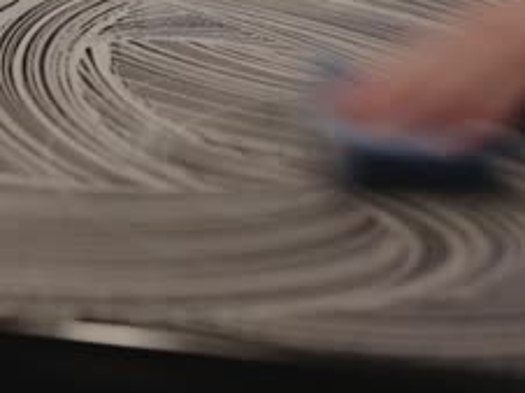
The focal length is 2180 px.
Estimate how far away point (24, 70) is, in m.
1.512
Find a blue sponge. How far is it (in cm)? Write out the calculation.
Location: (407, 161)
Edge pixels: (337, 149), (495, 175)
Size in pixels = sqrt((495 - 337)**2 + (175 - 149)**2) = 160 px
Actual size ~ 10.0 cm
Depth = focal length * actual size / size in pixels = 2180 * 10.0 / 160 = 136.2 cm
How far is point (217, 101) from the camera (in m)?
1.472
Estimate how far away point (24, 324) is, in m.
1.199
